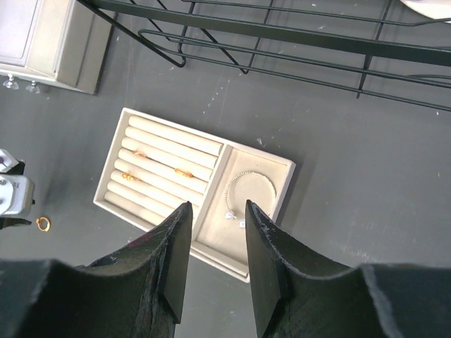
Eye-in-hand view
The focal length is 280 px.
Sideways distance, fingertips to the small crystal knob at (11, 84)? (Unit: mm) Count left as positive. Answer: +312
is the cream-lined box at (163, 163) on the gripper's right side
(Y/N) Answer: N
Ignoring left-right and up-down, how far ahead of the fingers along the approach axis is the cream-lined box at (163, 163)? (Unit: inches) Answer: 6
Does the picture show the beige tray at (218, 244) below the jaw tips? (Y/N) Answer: Y
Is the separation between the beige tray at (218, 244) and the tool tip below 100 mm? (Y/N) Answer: N
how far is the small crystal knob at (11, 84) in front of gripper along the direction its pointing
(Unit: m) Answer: 0.28
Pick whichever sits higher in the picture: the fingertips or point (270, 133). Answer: point (270, 133)
